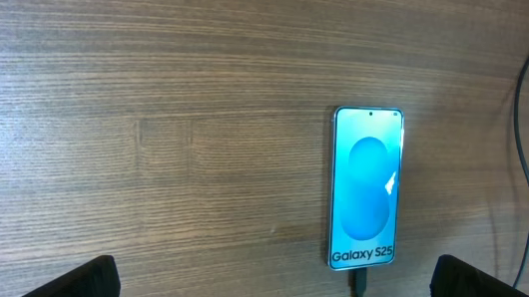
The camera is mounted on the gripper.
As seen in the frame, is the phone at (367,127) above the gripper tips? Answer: Yes.
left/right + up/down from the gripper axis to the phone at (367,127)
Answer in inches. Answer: It's 3.1 inches to the right and 1.1 inches down.
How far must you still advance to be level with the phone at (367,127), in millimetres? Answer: Something like 200 millimetres.
